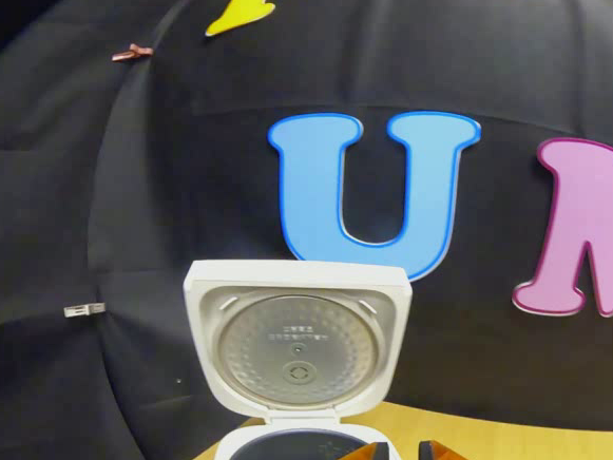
### Looking at this photo, would you say point column 189, row 210 is nearer to the camera than point column 484, row 60?
A) Yes B) No
B) No

### With point column 521, row 255 as zero, what's the depth of point column 417, row 366?
A) 4.6 cm B) 7.6 cm C) 12.8 cm D) 2.7 cm
C) 12.8 cm

### Work out how far point column 404, row 132 is from the camera's viewpoint.
A) 26.5 cm B) 47.5 cm C) 14.8 cm D) 8.2 cm
B) 47.5 cm

### distance from camera to point column 473, row 322?
A) 21.8 cm B) 4.5 cm C) 9.9 cm D) 47.9 cm
D) 47.9 cm

### Give me the range from the camera to point column 595, row 206.
A) 34.7 cm B) 17.2 cm
A) 34.7 cm

